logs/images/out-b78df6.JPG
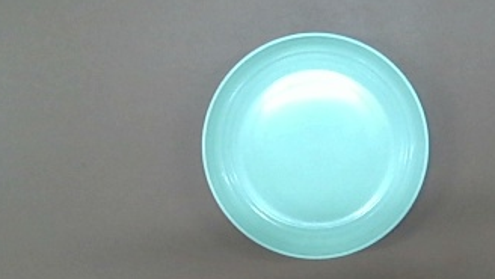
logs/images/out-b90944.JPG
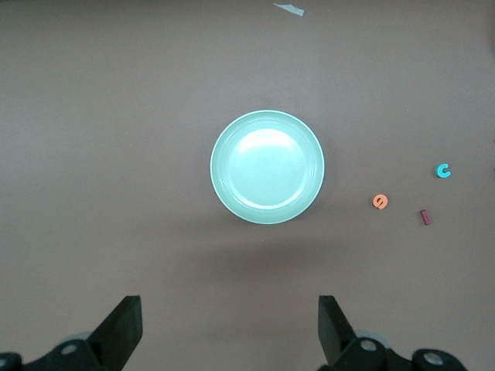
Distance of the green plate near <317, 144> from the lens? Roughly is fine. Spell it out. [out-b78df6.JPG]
Fifty-three centimetres

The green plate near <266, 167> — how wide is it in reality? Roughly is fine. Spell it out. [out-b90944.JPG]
Twenty centimetres

